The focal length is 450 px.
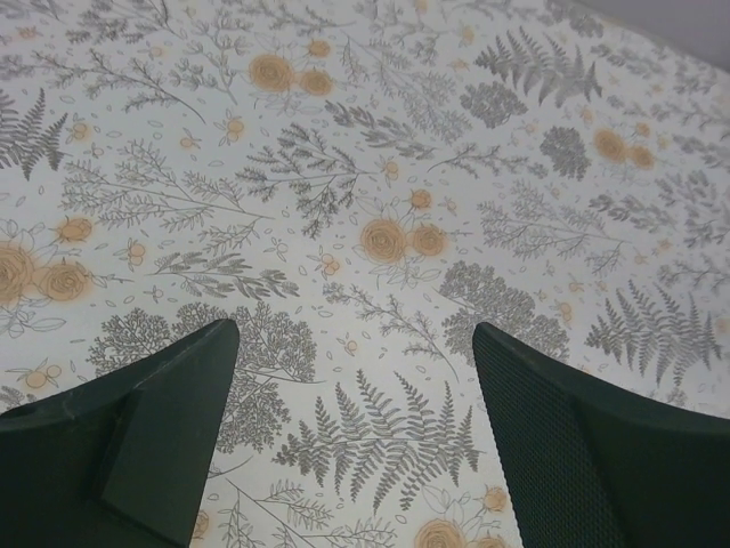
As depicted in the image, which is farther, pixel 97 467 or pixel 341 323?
pixel 341 323

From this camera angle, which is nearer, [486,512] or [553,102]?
[486,512]

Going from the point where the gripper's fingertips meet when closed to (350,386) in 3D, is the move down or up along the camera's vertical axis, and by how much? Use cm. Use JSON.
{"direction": "down", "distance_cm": 6.4}

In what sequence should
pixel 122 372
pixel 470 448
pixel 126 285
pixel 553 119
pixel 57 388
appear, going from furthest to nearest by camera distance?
1. pixel 553 119
2. pixel 470 448
3. pixel 126 285
4. pixel 57 388
5. pixel 122 372

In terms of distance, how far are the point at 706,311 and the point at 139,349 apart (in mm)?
520

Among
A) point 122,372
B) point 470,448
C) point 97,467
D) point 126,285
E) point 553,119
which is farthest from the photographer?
point 553,119

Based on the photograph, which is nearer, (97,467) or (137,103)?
(97,467)

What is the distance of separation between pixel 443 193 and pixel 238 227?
0.183 meters

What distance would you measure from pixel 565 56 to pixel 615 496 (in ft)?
1.796

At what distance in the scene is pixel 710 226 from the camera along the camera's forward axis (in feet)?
1.566

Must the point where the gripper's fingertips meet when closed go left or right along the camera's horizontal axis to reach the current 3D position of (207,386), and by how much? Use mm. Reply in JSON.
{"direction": "left", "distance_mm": 40}

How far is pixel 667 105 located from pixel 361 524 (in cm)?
55.7

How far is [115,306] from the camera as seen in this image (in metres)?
0.313

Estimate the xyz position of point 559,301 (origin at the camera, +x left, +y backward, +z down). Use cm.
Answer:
(-18.4, -40.4, 2.2)

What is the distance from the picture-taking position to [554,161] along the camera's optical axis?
0.449 m

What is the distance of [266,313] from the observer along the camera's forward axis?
13.29 inches

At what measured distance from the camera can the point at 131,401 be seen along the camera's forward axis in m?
0.083

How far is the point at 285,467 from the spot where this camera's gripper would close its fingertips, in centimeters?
20.4

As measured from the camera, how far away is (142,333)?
12.30 inches

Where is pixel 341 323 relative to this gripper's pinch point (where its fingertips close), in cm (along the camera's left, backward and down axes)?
(1.0, -20.0, 1.7)

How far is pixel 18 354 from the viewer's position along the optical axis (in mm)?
291

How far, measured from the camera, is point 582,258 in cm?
42.4

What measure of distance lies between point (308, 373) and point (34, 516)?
27.4 centimetres

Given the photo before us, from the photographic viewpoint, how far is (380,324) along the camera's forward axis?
1.170 ft

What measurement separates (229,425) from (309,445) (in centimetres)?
5.8

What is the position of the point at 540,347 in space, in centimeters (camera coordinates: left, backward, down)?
(-15.9, -38.6, 6.0)

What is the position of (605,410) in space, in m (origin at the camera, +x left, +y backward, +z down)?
(-0.043, -0.076, 0.023)
